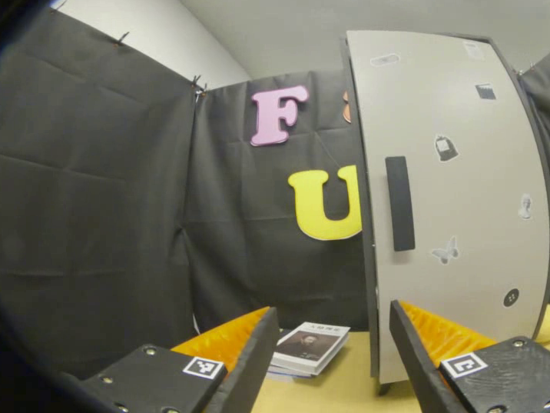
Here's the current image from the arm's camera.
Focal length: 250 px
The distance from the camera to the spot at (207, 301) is 1051 mm.
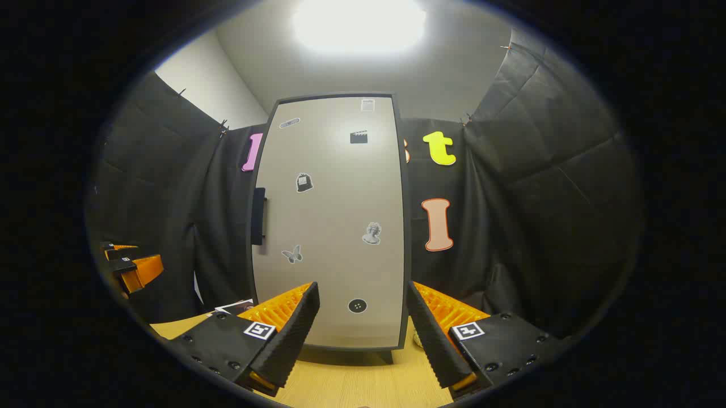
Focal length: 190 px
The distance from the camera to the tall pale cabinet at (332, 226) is 374 mm.
